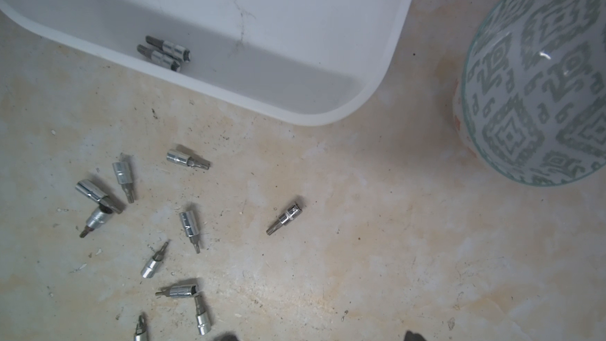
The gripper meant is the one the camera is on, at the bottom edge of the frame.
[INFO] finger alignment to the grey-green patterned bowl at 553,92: 18 cm right and 8 cm up
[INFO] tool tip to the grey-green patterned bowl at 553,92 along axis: 14 cm
